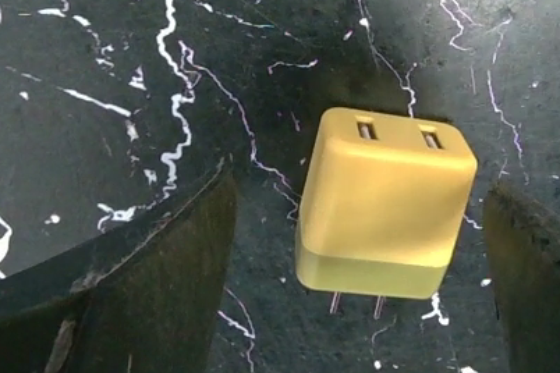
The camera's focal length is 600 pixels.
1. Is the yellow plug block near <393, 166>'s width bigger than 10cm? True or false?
false
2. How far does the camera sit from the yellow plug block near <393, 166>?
It's about 15.1cm away.
